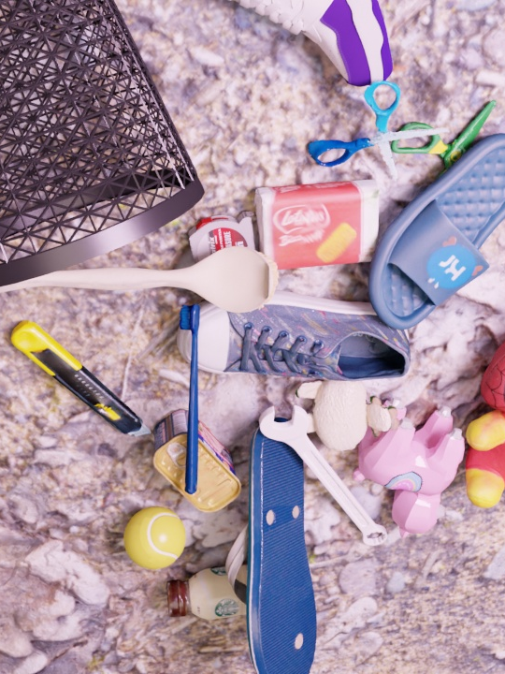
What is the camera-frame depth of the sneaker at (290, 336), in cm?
83.3
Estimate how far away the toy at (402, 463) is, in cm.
93.9
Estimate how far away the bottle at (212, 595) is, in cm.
97.3
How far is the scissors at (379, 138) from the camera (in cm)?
76.4
